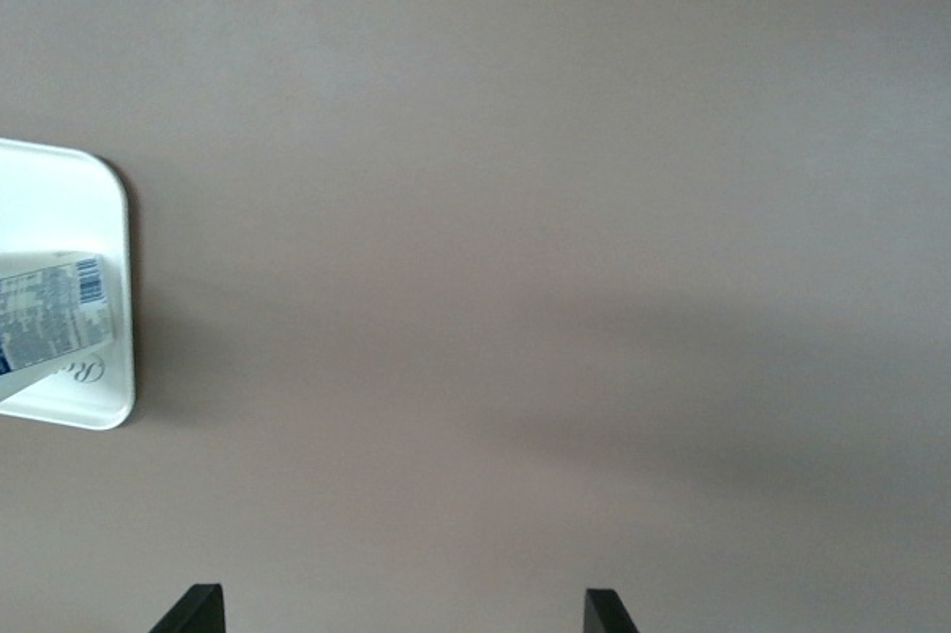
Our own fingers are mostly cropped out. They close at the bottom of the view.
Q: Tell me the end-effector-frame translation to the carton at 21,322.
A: left by 0.267 meters, up by 0.071 meters, forward by 0.243 meters
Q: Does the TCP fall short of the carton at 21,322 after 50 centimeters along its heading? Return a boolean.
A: false
